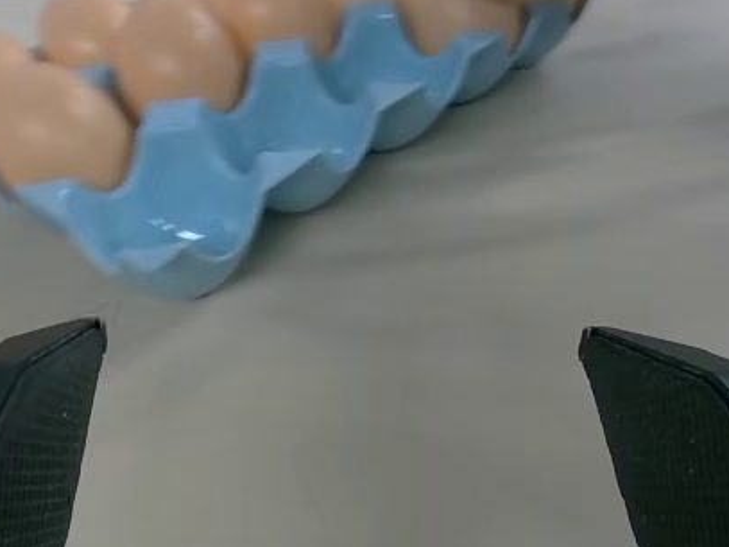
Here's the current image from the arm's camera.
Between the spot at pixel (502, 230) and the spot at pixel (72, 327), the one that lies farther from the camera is the spot at pixel (502, 230).
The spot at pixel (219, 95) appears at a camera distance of 213 millimetres.
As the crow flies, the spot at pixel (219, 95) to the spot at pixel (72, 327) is 138 millimetres.
